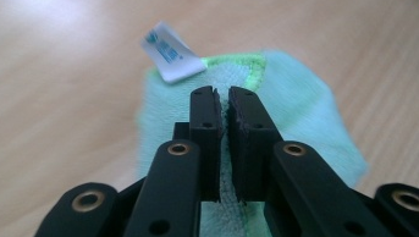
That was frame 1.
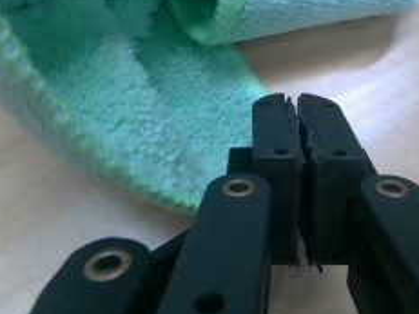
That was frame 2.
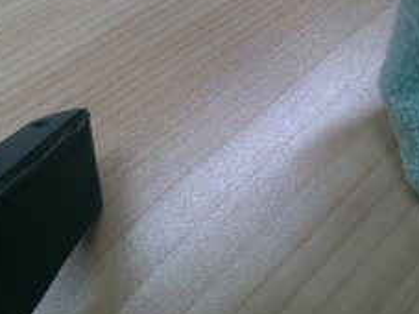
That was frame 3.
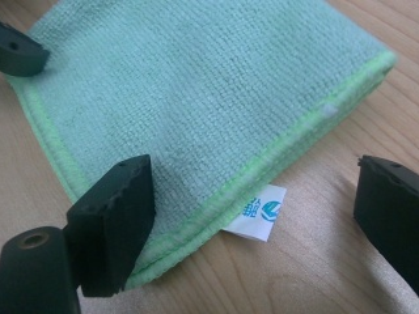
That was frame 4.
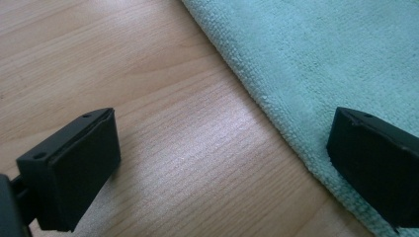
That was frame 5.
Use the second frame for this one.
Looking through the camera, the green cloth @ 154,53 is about 0.11 m away.
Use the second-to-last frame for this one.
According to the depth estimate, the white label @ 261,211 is 0.09 m from the camera.
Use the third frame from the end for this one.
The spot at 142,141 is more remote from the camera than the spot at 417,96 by 0.02 m.
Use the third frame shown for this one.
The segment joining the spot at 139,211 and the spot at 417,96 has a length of 0.07 m.
